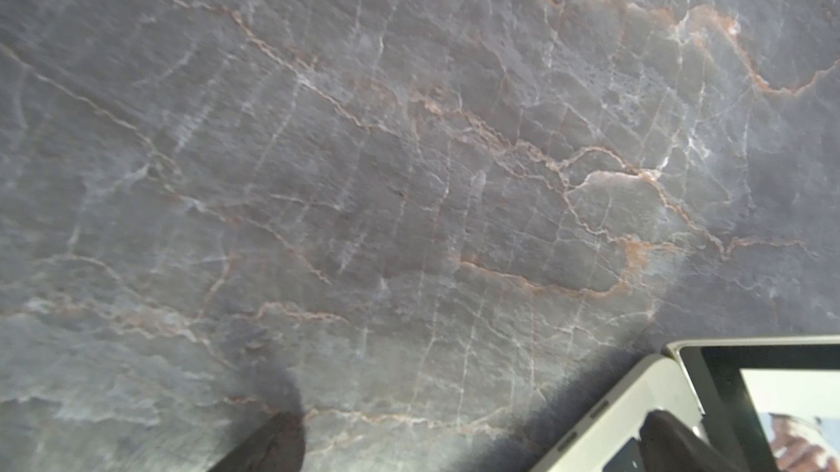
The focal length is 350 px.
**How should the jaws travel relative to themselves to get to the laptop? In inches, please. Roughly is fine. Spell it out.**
Four inches to the right / zero inches up / zero inches forward.

